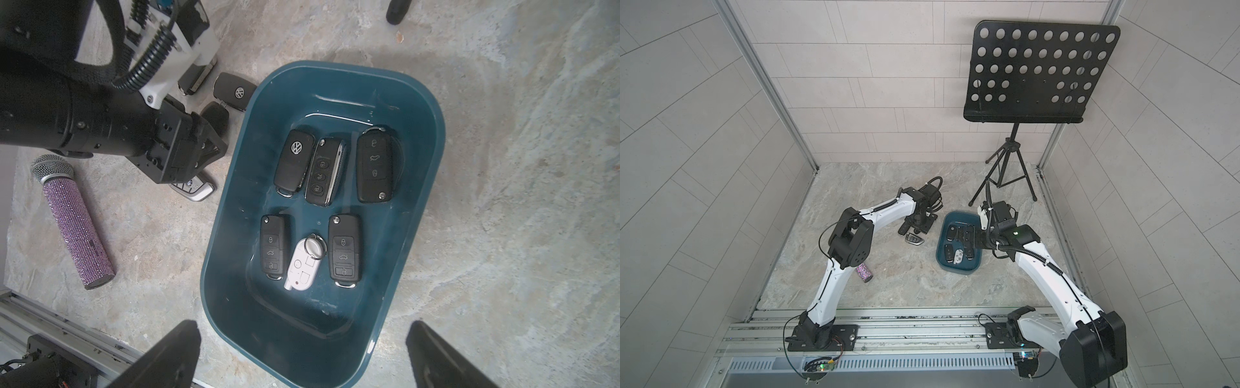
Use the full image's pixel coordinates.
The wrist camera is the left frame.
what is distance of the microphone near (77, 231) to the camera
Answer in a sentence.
The microphone near (77, 231) lies at roughly 355 millimetres from the camera.
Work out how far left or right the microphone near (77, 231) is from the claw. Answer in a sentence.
To line the gripper up with the microphone near (77, 231), it needs to move 368 millimetres left.
